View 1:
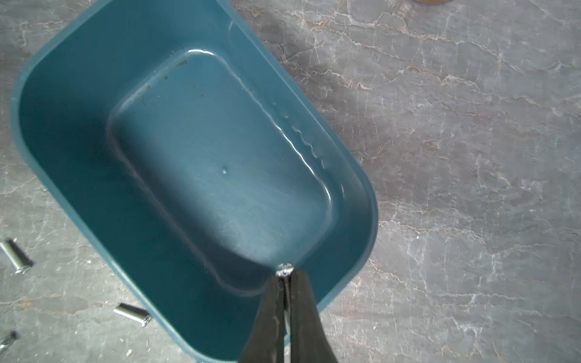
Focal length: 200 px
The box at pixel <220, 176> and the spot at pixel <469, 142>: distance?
around 0.269 meters
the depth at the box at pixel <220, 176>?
around 0.202 meters
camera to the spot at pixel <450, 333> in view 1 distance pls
around 0.214 meters
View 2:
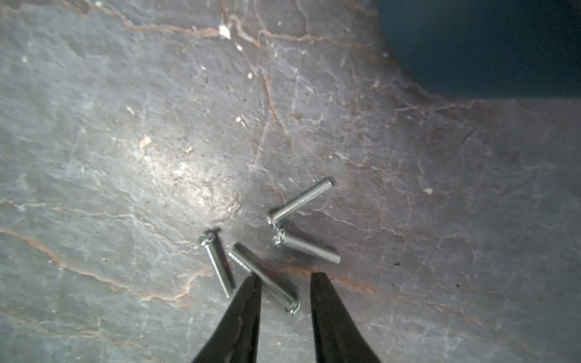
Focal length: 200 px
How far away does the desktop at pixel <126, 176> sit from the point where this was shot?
around 0.093 meters
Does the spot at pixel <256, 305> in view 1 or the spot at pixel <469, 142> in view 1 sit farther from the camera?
the spot at pixel <469, 142> in view 1
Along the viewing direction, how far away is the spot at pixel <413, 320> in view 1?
around 0.212 meters
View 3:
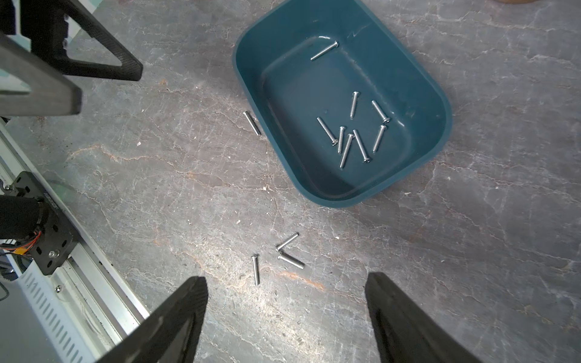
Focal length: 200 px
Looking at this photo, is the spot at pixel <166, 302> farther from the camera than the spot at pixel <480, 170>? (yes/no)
no
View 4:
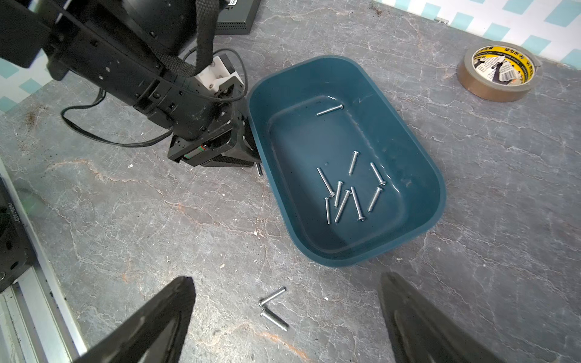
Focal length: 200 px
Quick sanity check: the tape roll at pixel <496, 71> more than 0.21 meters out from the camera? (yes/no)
yes
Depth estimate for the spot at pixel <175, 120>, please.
around 0.197 meters
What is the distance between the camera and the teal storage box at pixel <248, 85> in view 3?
around 0.262 meters
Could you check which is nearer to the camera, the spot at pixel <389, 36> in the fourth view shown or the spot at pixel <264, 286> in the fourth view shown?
the spot at pixel <264, 286> in the fourth view shown
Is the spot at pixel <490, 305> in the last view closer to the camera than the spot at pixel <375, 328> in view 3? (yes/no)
no
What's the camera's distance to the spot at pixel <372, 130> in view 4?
around 0.286 meters
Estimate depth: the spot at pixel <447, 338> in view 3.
around 0.060 meters
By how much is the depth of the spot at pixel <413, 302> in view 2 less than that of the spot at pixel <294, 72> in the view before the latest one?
0.197 meters
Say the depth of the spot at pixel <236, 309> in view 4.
around 0.237 meters
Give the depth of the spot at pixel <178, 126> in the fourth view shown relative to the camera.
around 0.202 meters
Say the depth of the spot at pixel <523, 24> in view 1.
around 0.230 meters
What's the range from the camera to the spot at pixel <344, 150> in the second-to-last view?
around 0.264 meters
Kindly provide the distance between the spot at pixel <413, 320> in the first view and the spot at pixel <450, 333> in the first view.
around 0.043 meters
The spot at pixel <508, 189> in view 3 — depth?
around 0.222 meters
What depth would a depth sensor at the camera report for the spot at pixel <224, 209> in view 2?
around 0.098 meters
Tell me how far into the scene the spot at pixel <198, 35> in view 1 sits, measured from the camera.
around 0.191 meters
